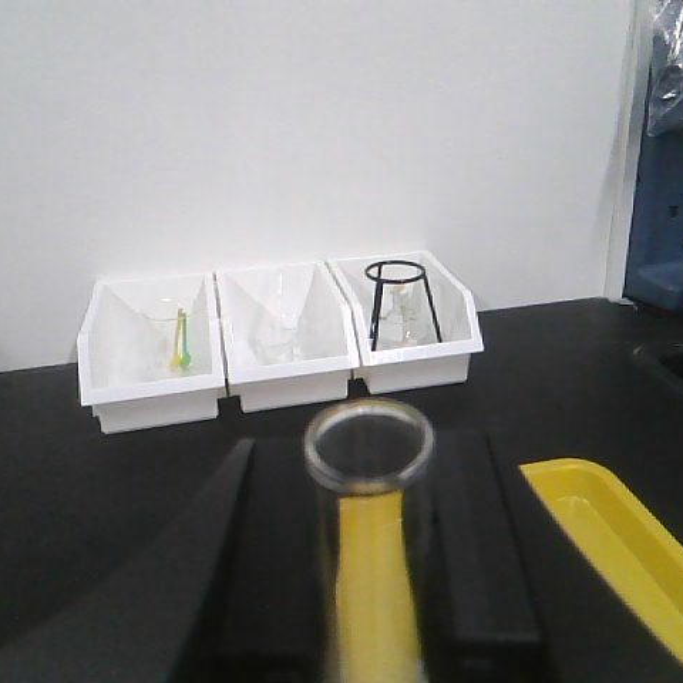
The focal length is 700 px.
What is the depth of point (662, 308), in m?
1.07
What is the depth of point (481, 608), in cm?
7.4
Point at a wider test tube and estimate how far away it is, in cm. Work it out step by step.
Location: (369, 448)
Opposite edges: (320, 540), (427, 540)
Size in pixels = 427 − 320 = 107 px
Physical size ≈ 1.4 cm
Distance = focal length × physical size / size in pixels = 700 × 1.4 / 107 = 9.2 cm
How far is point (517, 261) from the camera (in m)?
1.09
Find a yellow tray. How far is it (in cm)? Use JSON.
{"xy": [656, 576], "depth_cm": 57.8}
